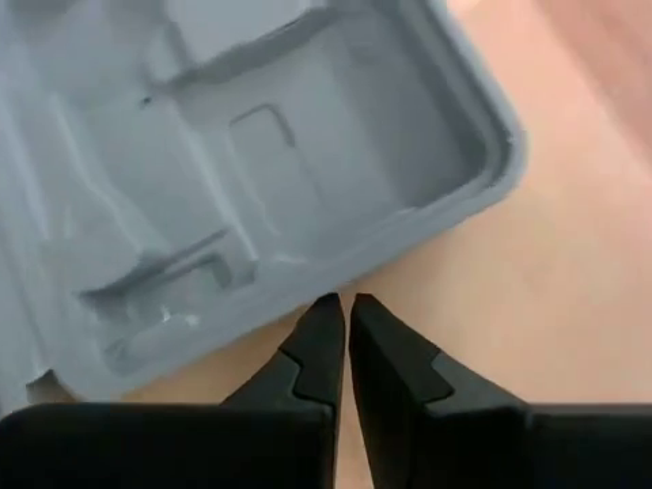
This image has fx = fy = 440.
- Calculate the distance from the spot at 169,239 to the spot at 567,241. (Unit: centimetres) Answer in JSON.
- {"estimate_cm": 11.1}
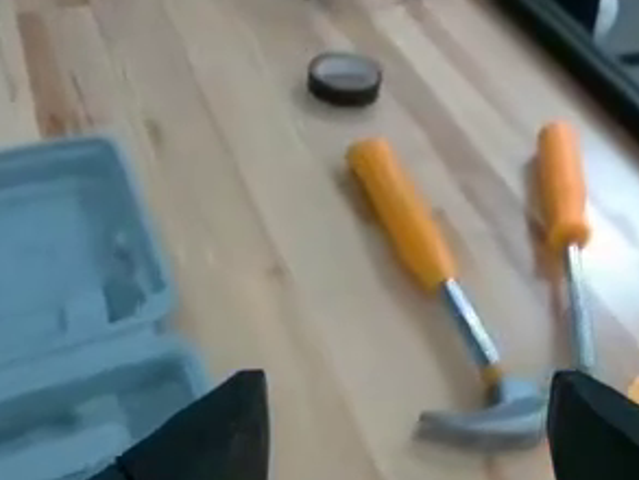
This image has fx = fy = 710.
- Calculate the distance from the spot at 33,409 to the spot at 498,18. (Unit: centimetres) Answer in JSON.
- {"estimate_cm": 42.5}
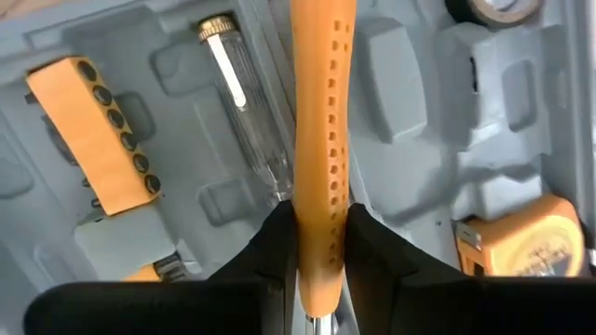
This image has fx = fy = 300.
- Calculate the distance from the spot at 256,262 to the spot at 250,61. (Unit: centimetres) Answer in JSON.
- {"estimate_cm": 7.7}
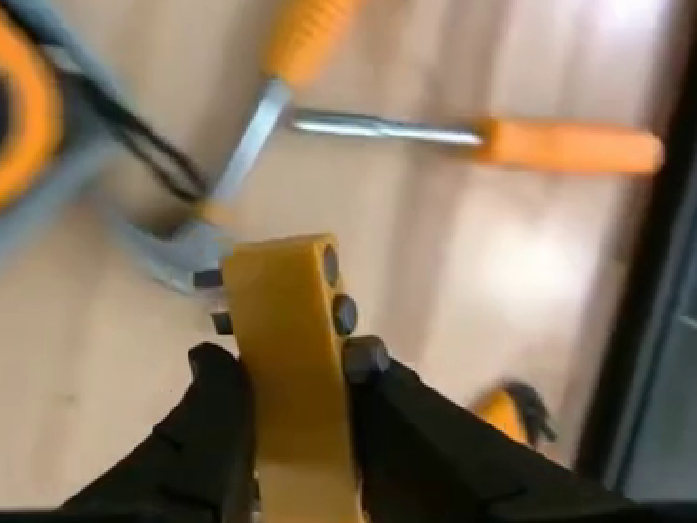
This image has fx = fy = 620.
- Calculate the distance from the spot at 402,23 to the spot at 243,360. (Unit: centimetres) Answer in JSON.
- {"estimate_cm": 19.1}
